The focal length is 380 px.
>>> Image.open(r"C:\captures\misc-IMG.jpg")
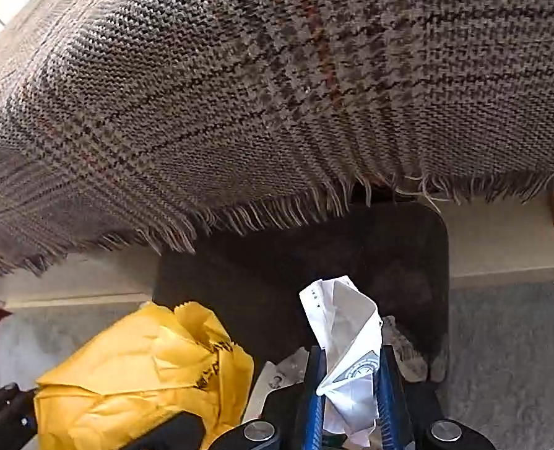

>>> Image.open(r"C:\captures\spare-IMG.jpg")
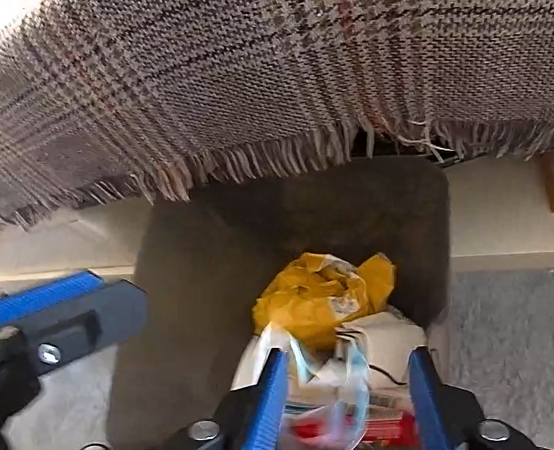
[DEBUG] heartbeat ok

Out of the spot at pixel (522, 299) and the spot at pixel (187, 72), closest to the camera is the spot at pixel (187, 72).
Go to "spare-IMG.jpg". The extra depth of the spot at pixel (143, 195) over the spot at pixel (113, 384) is 4.8 cm.
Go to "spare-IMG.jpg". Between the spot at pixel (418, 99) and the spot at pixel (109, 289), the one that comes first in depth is the spot at pixel (109, 289).
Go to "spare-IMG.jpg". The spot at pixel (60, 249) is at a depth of 56.8 cm.
